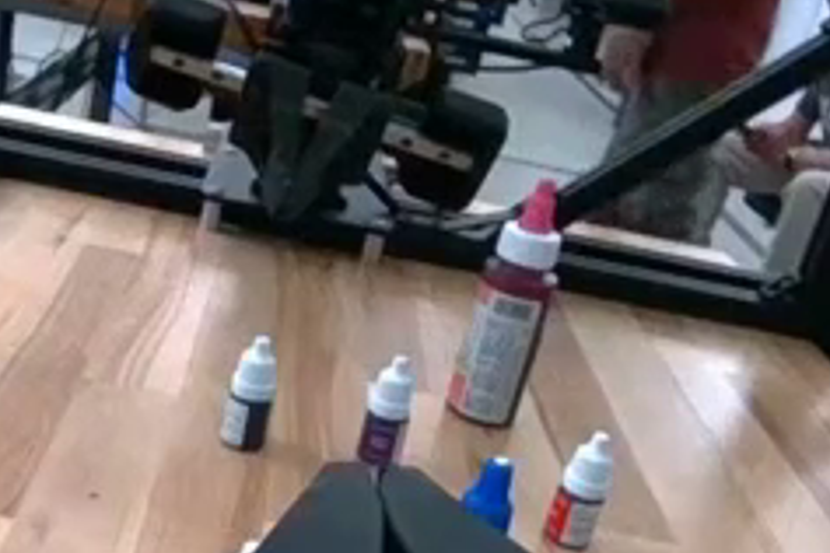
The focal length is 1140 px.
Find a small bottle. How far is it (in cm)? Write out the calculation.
Position in the image: (576, 509)
Opposite edges: (562, 543), (605, 436)
Apparent size = √((605 - 562)² + (543 - 436)²) = 115 px
Physical size ≈ 4.2 cm
Distance = focal length × physical size / apparent size = 1140 × 4.2 / 115 = 41.6 cm
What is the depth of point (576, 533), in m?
0.41
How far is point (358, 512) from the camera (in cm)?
9.2
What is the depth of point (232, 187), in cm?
65.3
